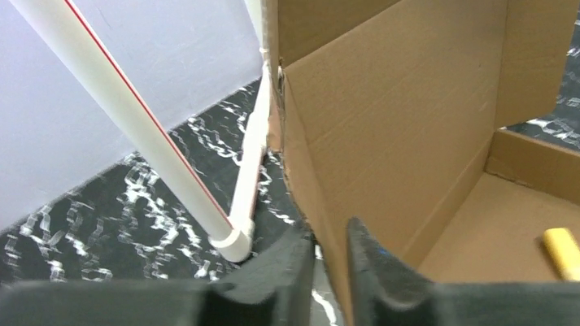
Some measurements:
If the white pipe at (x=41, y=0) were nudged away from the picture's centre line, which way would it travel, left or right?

left

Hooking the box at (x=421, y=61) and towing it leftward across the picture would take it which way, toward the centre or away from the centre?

toward the centre

